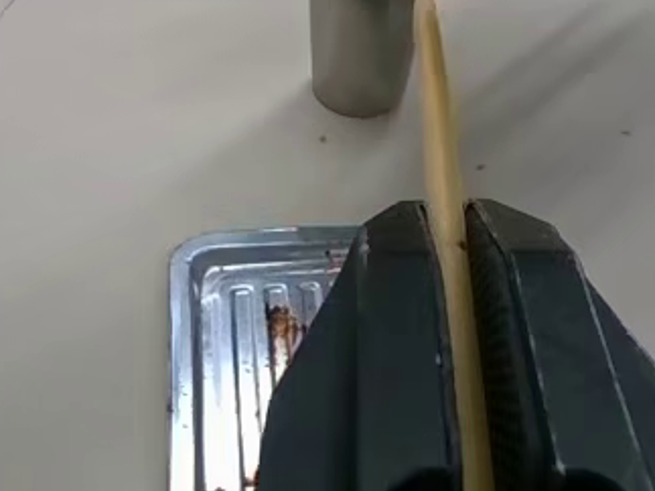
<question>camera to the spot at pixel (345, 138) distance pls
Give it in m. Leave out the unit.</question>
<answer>0.360</answer>
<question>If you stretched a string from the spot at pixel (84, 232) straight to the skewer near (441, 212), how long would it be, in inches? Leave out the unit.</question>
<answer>9.8</answer>
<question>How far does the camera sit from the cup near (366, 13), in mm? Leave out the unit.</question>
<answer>319</answer>
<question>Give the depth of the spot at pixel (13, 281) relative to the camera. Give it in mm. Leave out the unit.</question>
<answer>304</answer>
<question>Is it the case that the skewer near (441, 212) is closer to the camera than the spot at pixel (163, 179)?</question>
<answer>yes</answer>
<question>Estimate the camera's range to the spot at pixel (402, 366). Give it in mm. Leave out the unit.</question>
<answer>67</answer>
